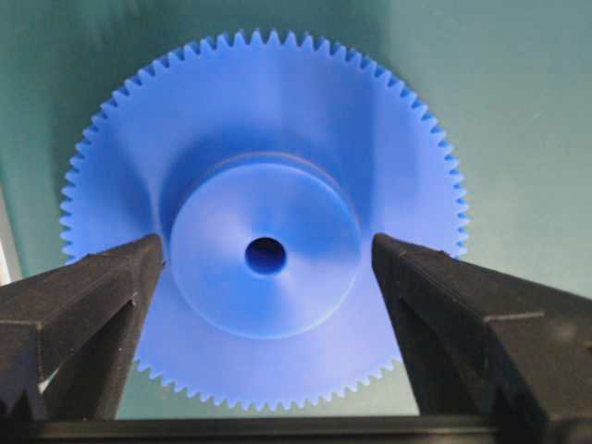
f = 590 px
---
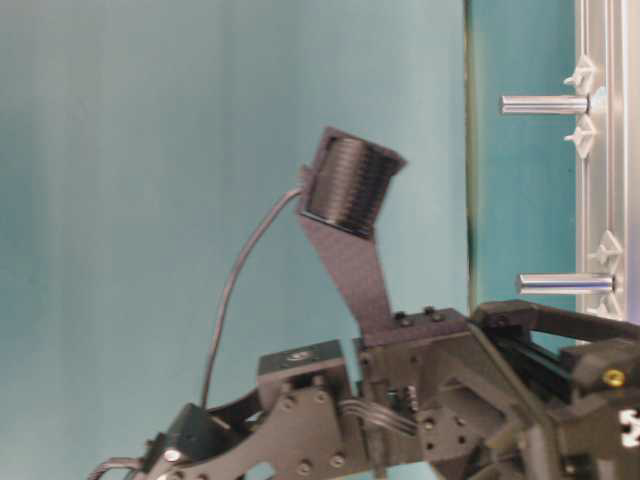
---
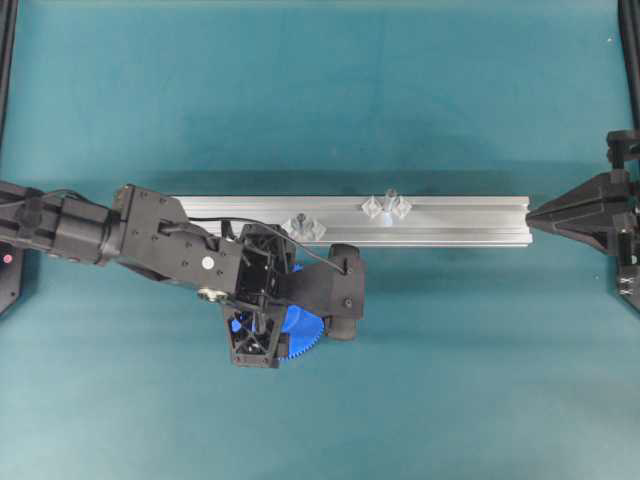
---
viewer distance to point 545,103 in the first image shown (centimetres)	18.6
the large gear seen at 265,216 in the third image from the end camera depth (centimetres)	17.4
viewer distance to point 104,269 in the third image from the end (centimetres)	12.9
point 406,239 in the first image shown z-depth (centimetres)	18.7
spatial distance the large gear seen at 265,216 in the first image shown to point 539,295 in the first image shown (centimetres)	8.7
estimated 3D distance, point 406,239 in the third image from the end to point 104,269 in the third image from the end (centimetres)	9.8
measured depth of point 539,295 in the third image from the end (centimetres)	10.6
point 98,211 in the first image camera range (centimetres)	18.2
